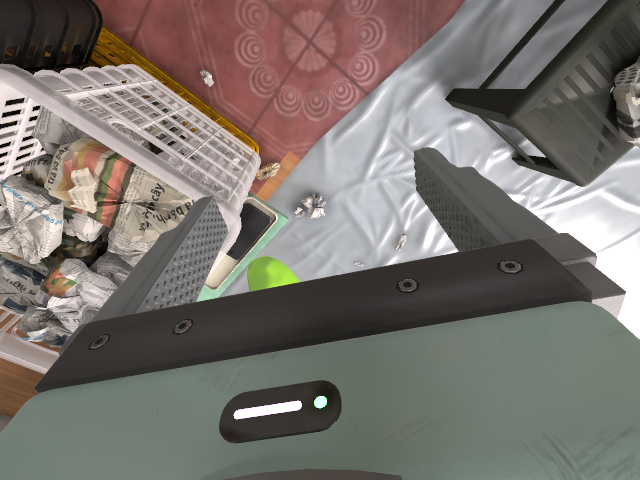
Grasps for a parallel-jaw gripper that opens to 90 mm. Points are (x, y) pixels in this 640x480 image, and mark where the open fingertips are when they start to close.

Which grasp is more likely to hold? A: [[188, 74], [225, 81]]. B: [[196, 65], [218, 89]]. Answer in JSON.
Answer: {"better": "B", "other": "slips"}

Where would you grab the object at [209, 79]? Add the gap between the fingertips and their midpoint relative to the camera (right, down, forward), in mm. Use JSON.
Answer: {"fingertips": [[199, 84], [215, 71]], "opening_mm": 48, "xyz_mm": [-255, -367, 742]}

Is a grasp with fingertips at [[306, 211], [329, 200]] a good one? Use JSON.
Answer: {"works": true}

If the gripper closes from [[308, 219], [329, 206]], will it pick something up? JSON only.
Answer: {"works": true}

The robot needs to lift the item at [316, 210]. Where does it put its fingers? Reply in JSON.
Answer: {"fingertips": [[299, 195], [327, 209]]}

